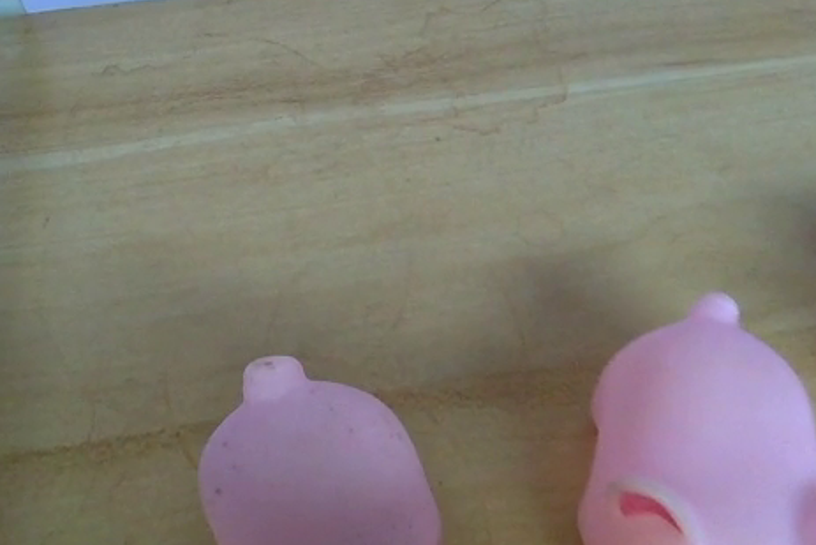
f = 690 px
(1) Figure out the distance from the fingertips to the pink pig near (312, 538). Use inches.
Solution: 0.9 inches.
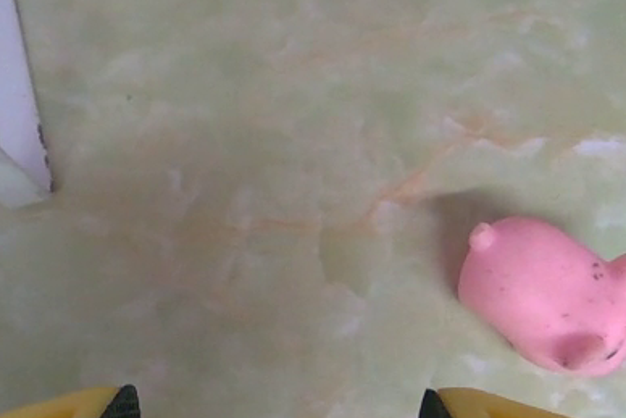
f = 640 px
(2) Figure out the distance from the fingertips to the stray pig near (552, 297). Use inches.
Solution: 3.3 inches.
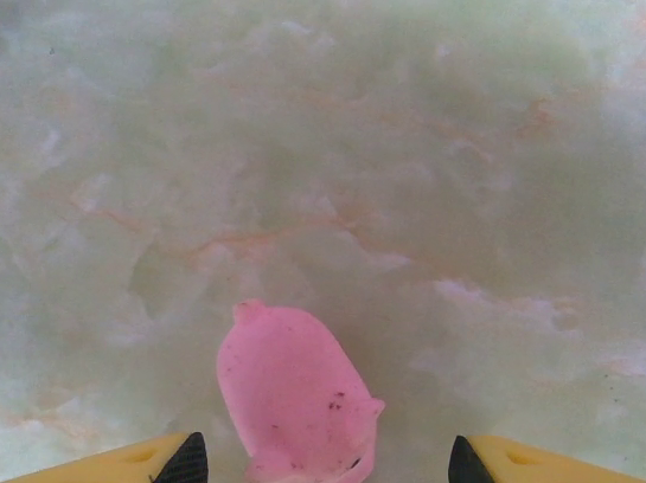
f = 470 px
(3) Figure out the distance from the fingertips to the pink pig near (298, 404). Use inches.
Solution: 0.4 inches.
